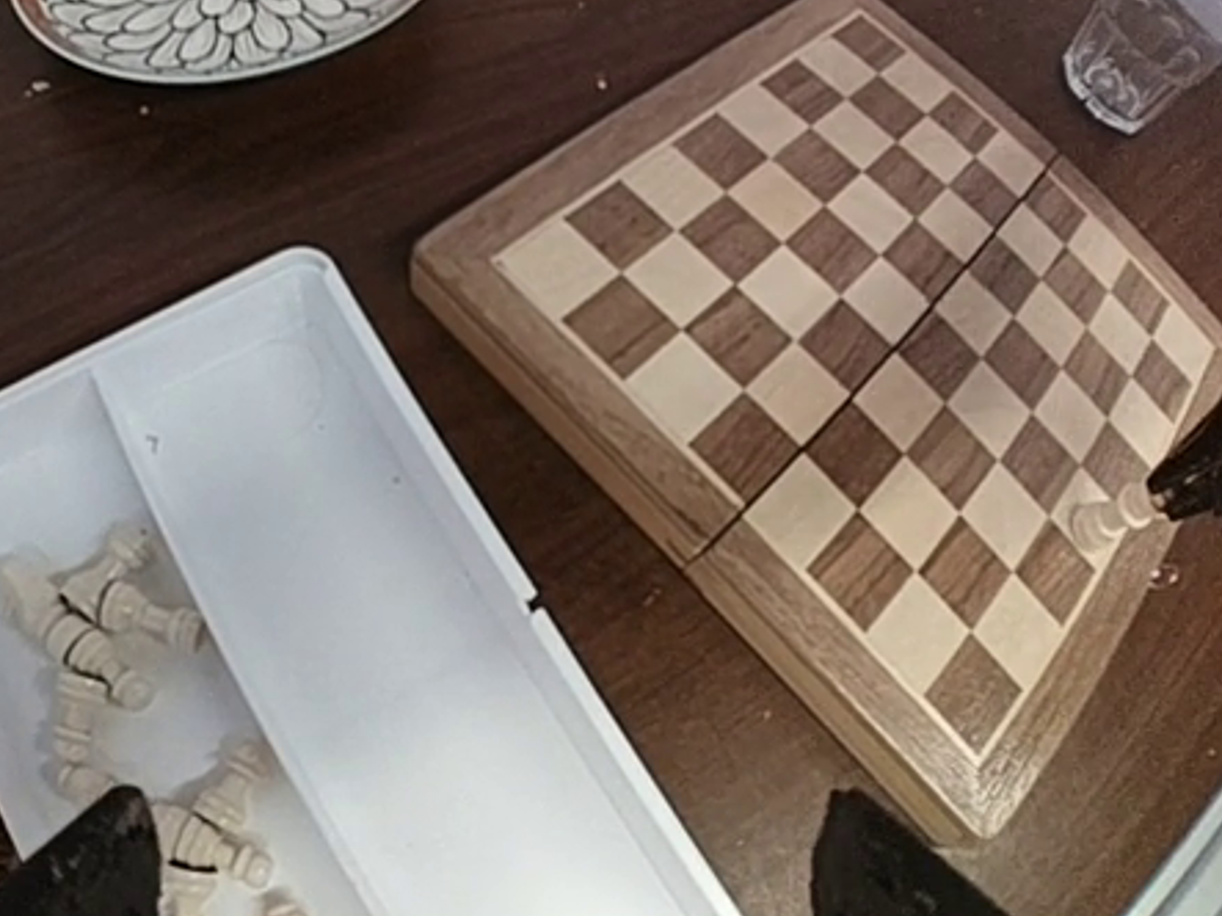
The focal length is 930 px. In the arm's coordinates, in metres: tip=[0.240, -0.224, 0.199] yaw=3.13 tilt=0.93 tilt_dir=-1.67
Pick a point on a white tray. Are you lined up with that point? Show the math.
White tray: at (470, 829)
Spot straight below the gripper: (418, 839)
Offset right in the image ≈ 0.015 m
Offset up in the image ≈ 0.003 m
Image right, in the arm's axes = (cos(yaw), sin(yaw)) = (cos(3.13), sin(3.13)) = (-1.000, 0.012)
Image up, in the arm's axes = (-sin(yaw), cos(yaw)) = (-0.012, -1.000)
Move = offset right · image right + offset up · image up = 0.015 · (-1.000, 0.012) + 0.003 · (-0.012, -1.000) = (-0.015, -0.003) m
New position = tip + move = (0.240, -0.224) + (-0.015, -0.003) = (0.225, -0.227) m
Distance to move = √((-0.015)² + (-0.003)²) = 0.015 m
Lined up (within 0.02 m)? 0.015 < 0.02, so yes
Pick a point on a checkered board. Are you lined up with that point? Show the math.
Checkered board: at (806, 299)
Spot straight below the gripper: (418, 839)
Offset right in the image ≈ 0.136 m
Offset up in the image ≈ 0.183 m
Image right, in the arm's axes = (cos(yaw), sin(yaw)) = (cos(3.13), sin(3.13)) = (-1.000, 0.012)
Image up, in the arm's axes = (-sin(yaw), cos(yaw)) = (-0.012, -1.000)
Move = offset right · image right + offset up · image up = 0.136 · (-1.000, 0.012) + 0.183 · (-0.012, -1.000) = (-0.138, -0.181) m
New position = tip + move = (0.240, -0.224) + (-0.138, -0.181) = (0.102, -0.405) m
Distance to move = √((-0.138)² + (-0.181)²) = 0.228 m
Lined up (within 0.02 m)? 0.228 ≥ 0.02, so no
